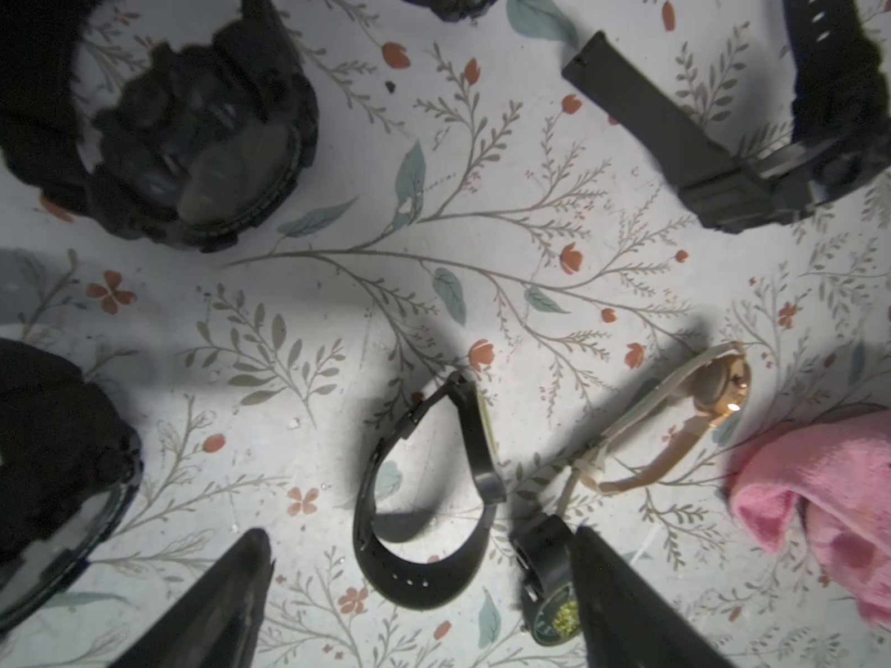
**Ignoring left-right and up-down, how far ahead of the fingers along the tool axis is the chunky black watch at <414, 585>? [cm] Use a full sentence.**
In the pointing direction, the distance still to close between the jaws and the chunky black watch at <414, 585> is 2.4 centimetres.

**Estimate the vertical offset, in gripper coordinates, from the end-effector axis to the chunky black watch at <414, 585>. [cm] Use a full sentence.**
For the arm to point straight at the chunky black watch at <414, 585>, its up/down shift in gripper coordinates is 5.6 centimetres down.

